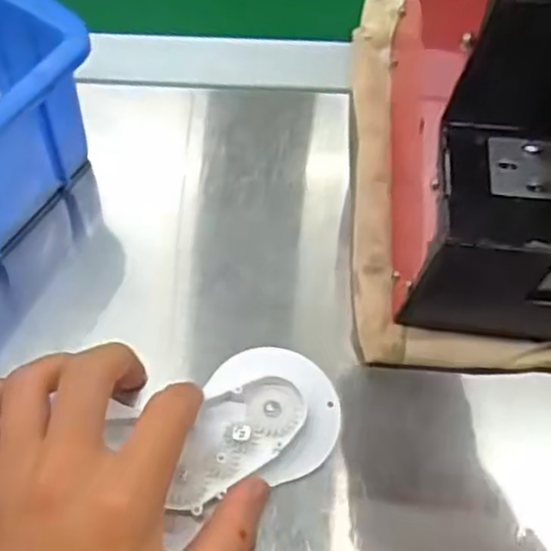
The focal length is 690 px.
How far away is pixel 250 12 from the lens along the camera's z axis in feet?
1.588

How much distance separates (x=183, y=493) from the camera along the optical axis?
28.8 centimetres

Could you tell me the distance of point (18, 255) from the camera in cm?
35.2

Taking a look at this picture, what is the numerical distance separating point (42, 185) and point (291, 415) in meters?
0.173

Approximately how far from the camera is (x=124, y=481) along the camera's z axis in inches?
9.56

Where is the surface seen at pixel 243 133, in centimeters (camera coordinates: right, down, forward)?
(-2.7, -11.4, 55.9)

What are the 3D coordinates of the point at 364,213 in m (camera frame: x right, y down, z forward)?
(0.044, -0.031, 0.362)

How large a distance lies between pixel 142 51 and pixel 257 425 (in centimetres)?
23.7

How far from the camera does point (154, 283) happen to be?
56.8 cm

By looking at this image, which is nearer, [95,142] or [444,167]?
[444,167]

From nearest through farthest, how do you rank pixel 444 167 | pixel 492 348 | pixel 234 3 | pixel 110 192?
1. pixel 444 167
2. pixel 492 348
3. pixel 234 3
4. pixel 110 192

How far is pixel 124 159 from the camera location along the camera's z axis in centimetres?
53.1

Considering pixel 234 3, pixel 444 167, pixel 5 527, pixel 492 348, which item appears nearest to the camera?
pixel 5 527

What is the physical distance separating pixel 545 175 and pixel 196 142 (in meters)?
0.321

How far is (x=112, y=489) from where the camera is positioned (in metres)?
0.240

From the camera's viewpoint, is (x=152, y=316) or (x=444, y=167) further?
(x=152, y=316)

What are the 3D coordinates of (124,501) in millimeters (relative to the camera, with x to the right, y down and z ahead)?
(-55, 81, 239)

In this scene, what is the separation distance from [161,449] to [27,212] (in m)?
0.160

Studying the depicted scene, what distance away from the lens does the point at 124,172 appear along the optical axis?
1.747 feet

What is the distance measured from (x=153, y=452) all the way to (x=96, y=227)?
188mm

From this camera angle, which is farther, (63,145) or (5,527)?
(63,145)

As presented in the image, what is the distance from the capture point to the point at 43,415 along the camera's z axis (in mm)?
262

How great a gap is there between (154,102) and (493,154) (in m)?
0.310
